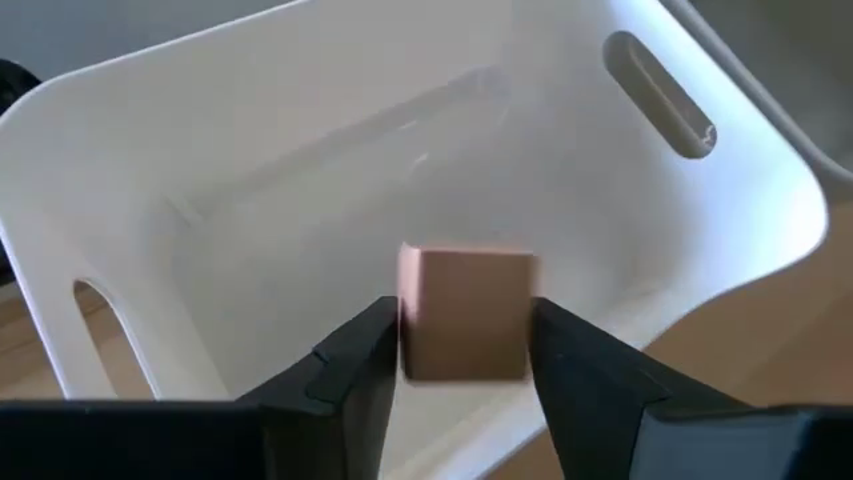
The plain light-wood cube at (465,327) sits 0.7 inches from the gripper's fingertips.
